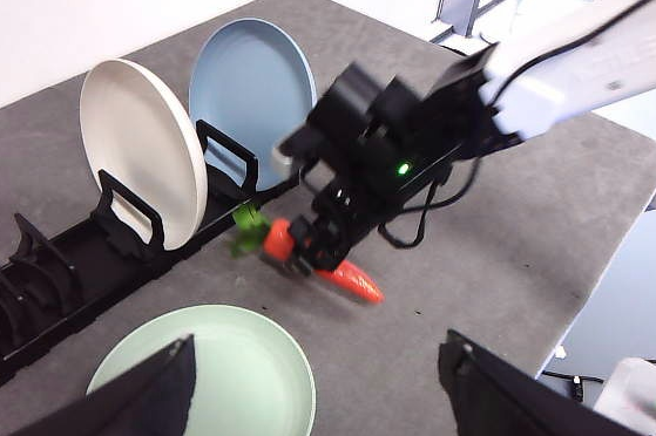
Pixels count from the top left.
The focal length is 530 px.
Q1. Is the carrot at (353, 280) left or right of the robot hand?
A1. right

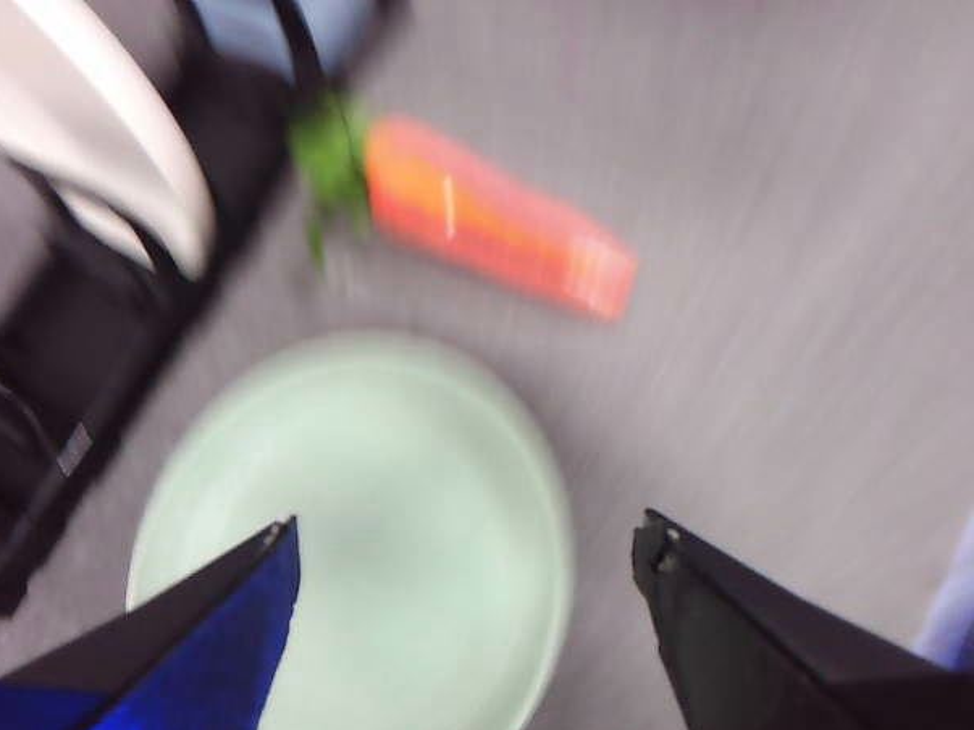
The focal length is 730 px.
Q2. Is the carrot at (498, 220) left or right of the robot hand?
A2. right

